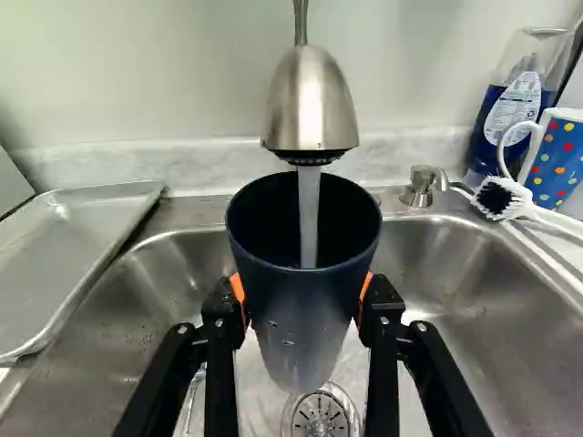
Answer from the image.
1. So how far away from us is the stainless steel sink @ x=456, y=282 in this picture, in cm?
~36.1 cm
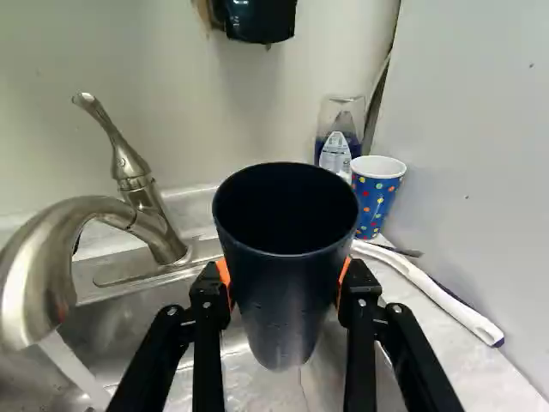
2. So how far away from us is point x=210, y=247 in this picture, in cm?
~39.5 cm
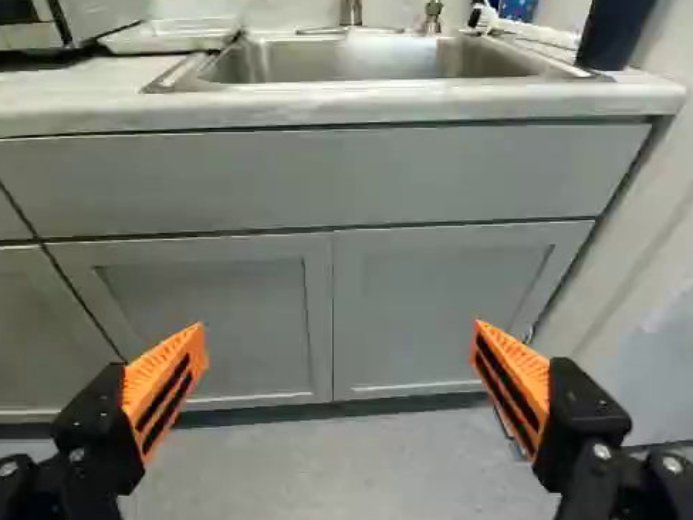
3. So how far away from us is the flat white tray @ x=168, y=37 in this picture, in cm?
~61.1 cm
